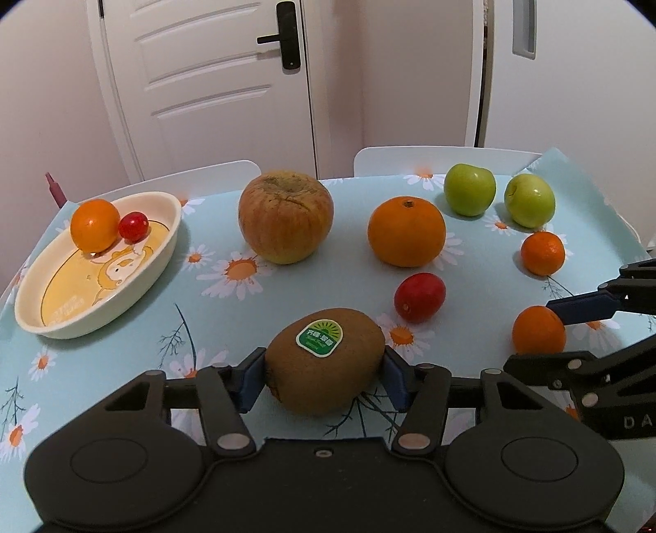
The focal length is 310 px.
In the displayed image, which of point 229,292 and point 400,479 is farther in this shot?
point 229,292

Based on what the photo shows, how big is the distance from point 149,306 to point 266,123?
1.047 metres

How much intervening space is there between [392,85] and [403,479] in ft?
2.635

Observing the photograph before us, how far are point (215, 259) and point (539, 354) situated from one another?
24.2 cm

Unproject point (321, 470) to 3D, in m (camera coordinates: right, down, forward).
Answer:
(0.000, 0.037, 0.053)

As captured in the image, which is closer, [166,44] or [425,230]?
[425,230]

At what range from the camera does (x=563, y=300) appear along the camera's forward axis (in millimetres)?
151

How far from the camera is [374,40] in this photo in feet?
2.181

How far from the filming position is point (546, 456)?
45 mm

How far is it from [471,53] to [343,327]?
403 millimetres

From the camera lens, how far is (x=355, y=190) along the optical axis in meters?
0.309

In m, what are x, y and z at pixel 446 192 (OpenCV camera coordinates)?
(0.116, -0.086, 0.264)

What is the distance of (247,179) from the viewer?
32.1 centimetres

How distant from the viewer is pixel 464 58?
0.303m

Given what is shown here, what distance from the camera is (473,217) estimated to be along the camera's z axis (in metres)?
0.269

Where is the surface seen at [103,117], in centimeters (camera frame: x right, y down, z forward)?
(-87.8, -66.5, 84.5)

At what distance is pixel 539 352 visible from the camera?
13.7 cm

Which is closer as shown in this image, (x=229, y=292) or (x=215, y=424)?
(x=215, y=424)

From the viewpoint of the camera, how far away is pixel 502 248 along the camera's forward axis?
234mm

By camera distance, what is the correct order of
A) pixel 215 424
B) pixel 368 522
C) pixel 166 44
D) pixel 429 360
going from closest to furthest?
pixel 368 522 < pixel 215 424 < pixel 429 360 < pixel 166 44

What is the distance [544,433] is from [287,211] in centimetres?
17.9

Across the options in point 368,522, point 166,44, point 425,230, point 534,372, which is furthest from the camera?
point 166,44

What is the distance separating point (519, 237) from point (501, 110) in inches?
9.40
